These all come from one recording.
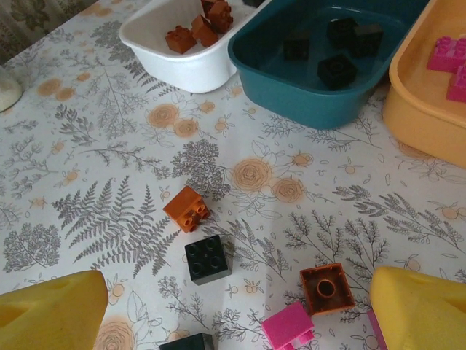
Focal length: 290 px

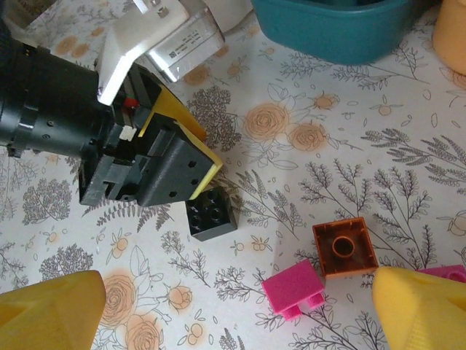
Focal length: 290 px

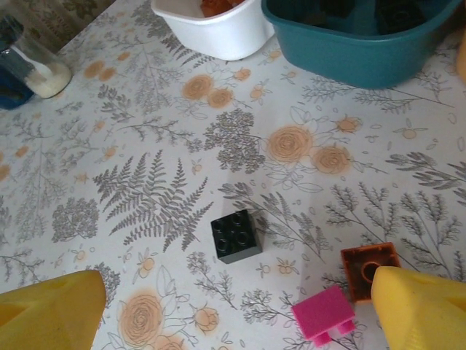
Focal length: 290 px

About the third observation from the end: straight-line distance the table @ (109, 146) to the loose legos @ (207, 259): 20.2 cm.
